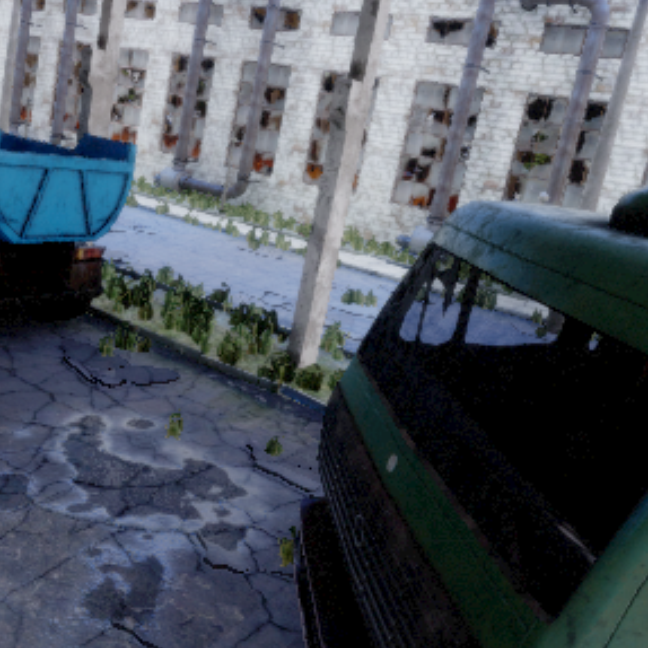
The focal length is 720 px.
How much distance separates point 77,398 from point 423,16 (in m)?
25.3

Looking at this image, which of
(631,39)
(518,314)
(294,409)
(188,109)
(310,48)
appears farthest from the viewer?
(188,109)

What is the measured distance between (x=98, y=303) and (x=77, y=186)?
3.71 meters

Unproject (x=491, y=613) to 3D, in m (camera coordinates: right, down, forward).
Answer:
(0.57, 1.02, 2.78)

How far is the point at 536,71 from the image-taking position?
27774mm

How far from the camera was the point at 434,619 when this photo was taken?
3.03 metres

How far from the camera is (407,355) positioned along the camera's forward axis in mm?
5085

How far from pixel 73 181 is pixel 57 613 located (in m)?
6.83

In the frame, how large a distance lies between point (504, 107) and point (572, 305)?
27.3 m

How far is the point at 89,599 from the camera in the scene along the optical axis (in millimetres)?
5770

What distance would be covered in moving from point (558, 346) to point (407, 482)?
2.29m

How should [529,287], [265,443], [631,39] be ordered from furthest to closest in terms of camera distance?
[631,39] > [265,443] > [529,287]

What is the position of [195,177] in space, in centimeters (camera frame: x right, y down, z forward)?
(-671, -760, 3594)

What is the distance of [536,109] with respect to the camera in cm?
4463

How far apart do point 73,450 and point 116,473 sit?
652mm

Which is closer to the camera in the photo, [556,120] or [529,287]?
[529,287]

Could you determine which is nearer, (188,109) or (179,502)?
(179,502)

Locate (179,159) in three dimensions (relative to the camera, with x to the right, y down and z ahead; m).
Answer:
(-7.30, -8.29, 34.76)

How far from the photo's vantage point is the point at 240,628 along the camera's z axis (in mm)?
5930

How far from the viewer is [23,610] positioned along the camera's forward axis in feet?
17.9

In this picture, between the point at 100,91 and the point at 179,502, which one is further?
the point at 100,91

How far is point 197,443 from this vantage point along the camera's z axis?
29.2 ft

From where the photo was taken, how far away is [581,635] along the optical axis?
2474mm
